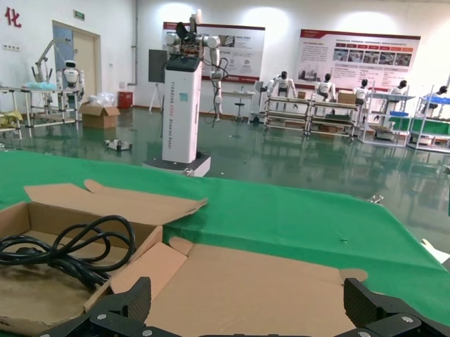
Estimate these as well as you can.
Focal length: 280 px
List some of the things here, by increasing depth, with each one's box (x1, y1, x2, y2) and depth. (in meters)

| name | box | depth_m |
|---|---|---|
| open cardboard box | [0, 180, 207, 336] | 0.328 |
| brown cardboard carton | [110, 240, 366, 337] | 0.340 |
| black cable | [0, 216, 135, 290] | 0.351 |
| white wheeled robot | [143, 11, 228, 176] | 2.593 |
| brown cardboard carton | [79, 103, 120, 128] | 5.255 |
| humanoid robot | [56, 60, 84, 109] | 5.426 |
| green exit sign | [74, 10, 85, 21] | 5.845 |
| metal shelf rack | [359, 92, 416, 147] | 5.891 |
| humanoid robot | [380, 80, 408, 113] | 5.894 |
| wall poster | [295, 29, 420, 91] | 5.971 |
| humanoid robot | [353, 79, 369, 105] | 6.026 |
| brown cardboard carton | [338, 92, 356, 105] | 6.151 |
| humanoid robot | [316, 74, 335, 101] | 6.253 |
| humanoid robot | [267, 71, 297, 111] | 6.266 |
| wall poster | [162, 22, 265, 84] | 6.438 |
| red box | [118, 91, 133, 109] | 7.010 |

